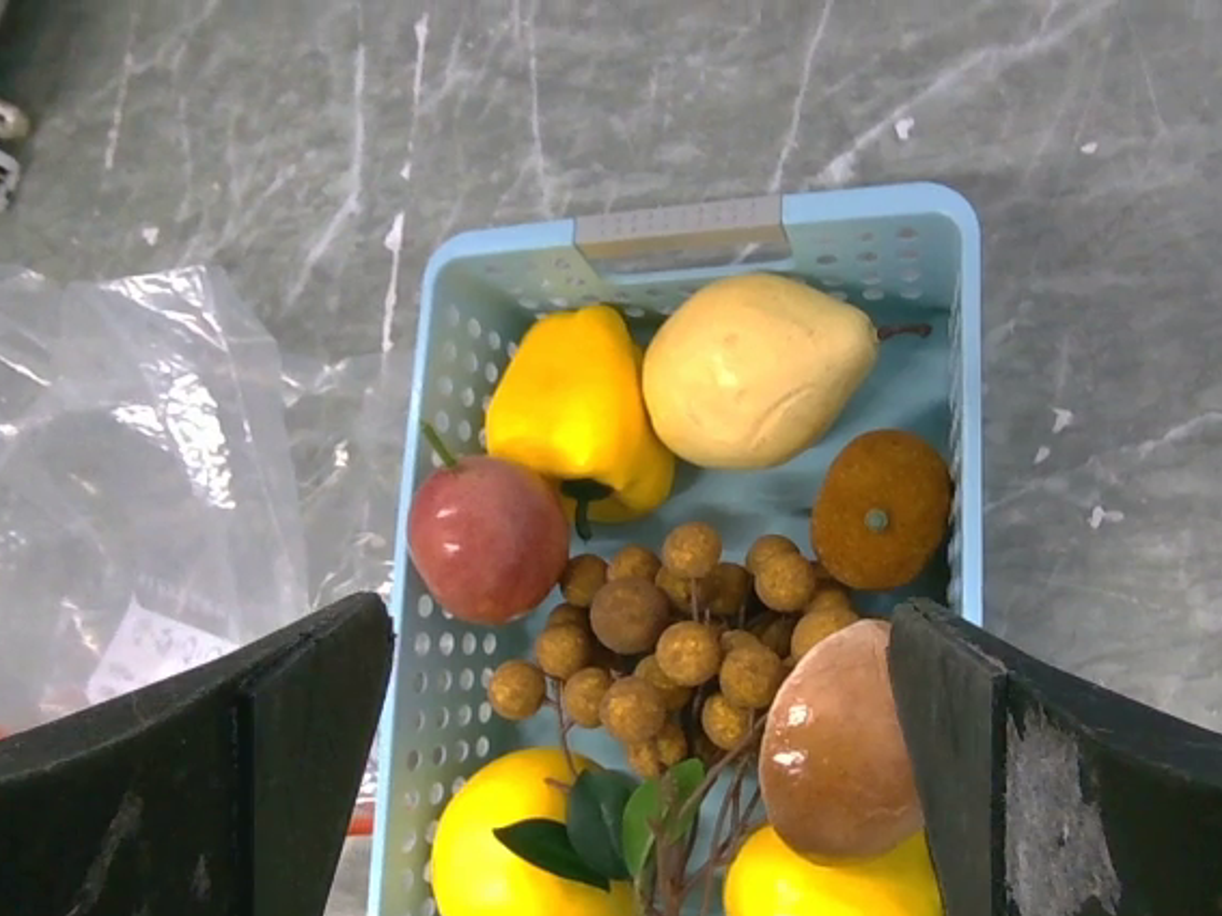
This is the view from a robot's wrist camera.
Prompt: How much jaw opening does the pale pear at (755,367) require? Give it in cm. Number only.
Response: 7.3

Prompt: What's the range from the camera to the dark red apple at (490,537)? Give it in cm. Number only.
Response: 29.4

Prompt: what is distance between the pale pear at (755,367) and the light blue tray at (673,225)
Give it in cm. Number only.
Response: 6.1

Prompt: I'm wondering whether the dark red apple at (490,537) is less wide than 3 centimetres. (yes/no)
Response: no

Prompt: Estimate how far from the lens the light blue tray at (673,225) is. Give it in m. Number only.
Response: 0.308

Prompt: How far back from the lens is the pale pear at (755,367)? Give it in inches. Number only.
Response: 11.8

